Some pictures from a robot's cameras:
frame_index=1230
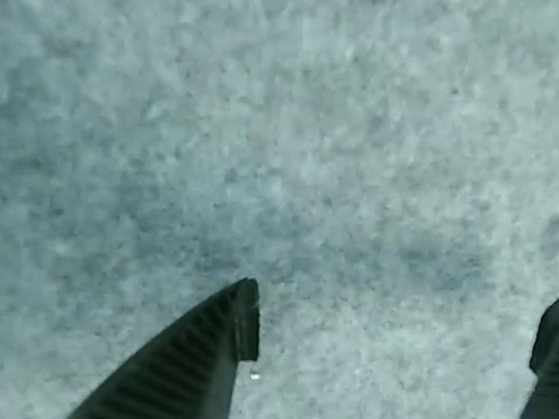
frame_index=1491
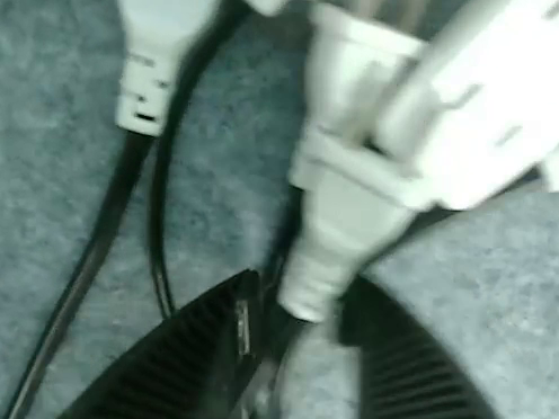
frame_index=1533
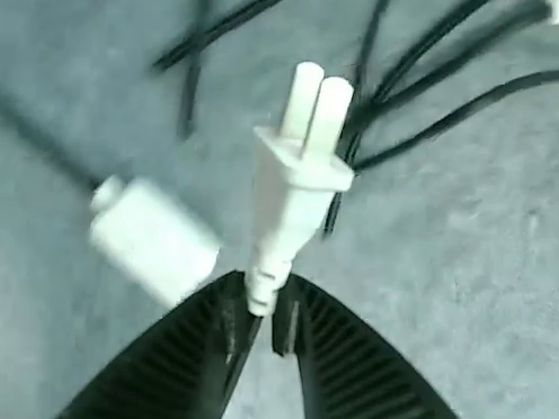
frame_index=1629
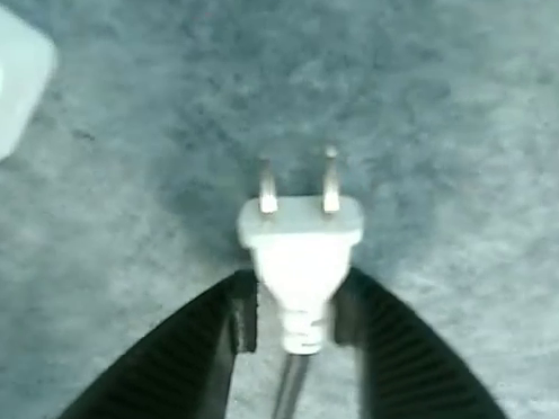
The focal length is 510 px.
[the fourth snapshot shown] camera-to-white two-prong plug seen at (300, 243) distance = 4 inches.
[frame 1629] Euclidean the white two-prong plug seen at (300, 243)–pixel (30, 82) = 2 inches.
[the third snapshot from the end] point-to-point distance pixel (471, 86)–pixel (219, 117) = 2 inches.
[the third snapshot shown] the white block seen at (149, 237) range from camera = 8 inches.
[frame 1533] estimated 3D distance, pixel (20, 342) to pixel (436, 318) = 8 inches.
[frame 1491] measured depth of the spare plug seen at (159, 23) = 4 inches.
